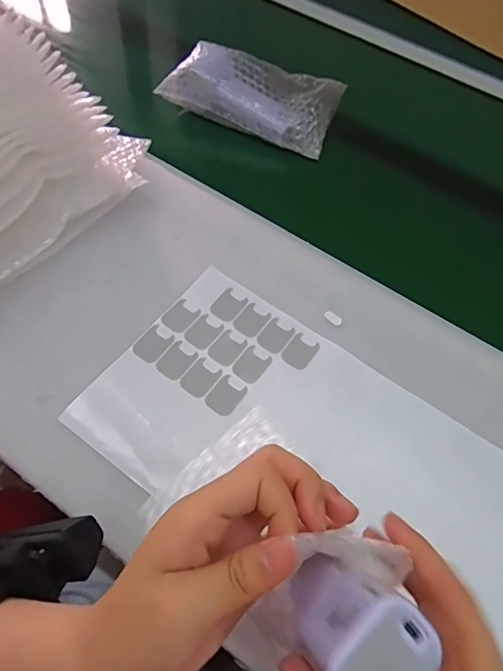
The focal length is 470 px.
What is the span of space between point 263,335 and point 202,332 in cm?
5.5

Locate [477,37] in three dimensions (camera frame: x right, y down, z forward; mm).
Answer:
(354, -465, 731)

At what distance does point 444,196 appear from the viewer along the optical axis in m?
0.578

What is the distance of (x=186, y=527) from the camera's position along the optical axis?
18.6cm

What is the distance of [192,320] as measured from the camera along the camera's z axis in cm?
42.4

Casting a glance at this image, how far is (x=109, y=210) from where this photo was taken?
1.504ft

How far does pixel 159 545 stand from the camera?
185mm

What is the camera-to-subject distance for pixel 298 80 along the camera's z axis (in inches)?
22.47

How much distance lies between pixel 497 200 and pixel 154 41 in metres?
0.773

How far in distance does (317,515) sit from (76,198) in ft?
1.152

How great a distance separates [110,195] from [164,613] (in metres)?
0.373

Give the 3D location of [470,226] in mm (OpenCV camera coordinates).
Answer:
(270, -134, 576)

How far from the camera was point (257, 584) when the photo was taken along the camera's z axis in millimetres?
178

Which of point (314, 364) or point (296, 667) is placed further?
point (314, 364)

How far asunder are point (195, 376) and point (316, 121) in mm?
343

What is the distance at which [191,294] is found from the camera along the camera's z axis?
0.435m

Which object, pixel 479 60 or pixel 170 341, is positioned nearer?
pixel 170 341

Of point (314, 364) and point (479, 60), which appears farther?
point (479, 60)

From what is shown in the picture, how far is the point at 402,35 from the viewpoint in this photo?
762 mm

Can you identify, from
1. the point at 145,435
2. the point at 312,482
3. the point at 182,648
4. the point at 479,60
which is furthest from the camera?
the point at 479,60

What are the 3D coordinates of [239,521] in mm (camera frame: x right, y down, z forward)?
(-5, 80, 201)

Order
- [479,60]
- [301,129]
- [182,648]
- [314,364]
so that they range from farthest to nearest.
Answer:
1. [479,60]
2. [301,129]
3. [314,364]
4. [182,648]

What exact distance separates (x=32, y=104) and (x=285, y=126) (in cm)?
27.2
